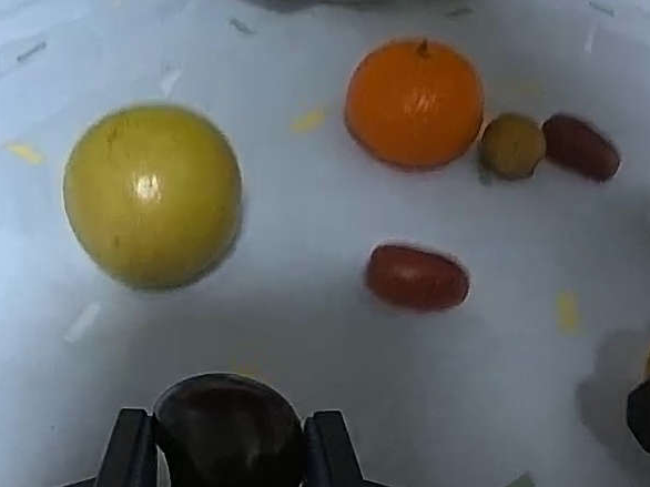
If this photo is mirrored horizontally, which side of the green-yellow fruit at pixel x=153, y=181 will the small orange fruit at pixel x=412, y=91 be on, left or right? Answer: Left
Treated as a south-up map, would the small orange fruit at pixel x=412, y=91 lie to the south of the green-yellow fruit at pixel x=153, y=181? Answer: Yes
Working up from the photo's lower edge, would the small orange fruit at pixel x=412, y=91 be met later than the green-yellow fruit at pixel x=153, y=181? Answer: Yes
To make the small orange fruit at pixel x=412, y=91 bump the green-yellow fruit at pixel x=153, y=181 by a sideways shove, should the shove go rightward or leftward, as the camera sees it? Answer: Leftward
